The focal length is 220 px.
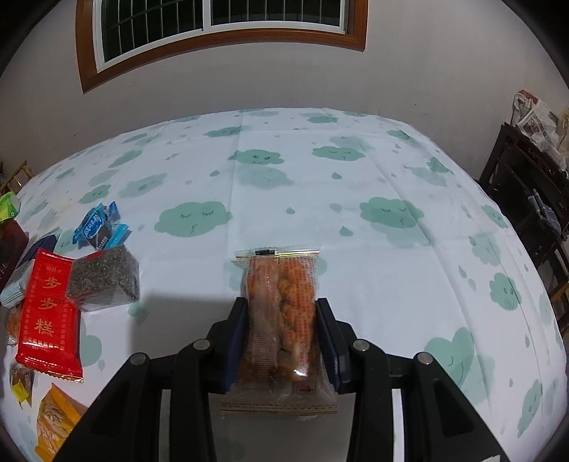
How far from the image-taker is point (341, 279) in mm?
142

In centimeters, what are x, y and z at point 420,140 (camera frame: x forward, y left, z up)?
(33.9, -28.7, 21.6)

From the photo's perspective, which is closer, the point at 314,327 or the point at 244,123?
the point at 314,327

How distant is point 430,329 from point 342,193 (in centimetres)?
14.5

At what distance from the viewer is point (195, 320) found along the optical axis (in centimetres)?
12.1

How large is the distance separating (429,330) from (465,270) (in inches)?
3.18

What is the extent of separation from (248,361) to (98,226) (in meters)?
0.167

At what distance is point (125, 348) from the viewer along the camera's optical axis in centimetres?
10.4

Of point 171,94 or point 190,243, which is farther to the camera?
point 171,94

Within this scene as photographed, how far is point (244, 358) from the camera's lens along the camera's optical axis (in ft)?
0.300

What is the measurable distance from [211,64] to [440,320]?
46.40 inches

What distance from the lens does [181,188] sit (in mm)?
209

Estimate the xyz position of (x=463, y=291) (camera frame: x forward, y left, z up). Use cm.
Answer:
(13.0, -15.1, -3.8)

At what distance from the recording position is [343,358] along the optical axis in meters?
0.069

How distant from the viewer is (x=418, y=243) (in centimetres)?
16.3

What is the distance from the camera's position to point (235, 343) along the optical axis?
3.22 inches

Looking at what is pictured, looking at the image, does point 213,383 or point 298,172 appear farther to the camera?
point 298,172
